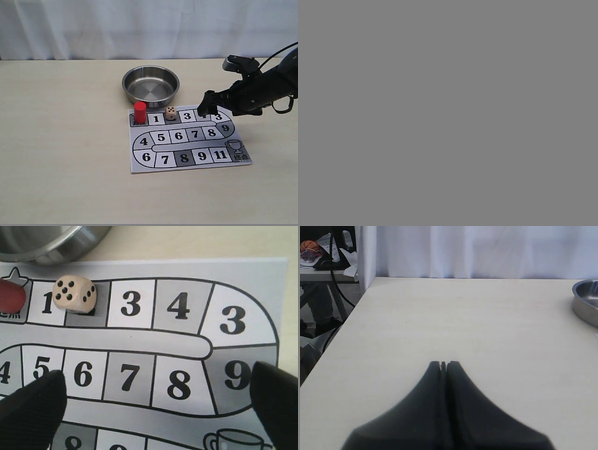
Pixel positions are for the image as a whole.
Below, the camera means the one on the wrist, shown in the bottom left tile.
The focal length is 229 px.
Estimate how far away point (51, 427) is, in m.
0.106
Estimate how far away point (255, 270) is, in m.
0.182
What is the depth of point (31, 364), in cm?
23.4
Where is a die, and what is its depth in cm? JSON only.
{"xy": [74, 294], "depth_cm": 19.5}
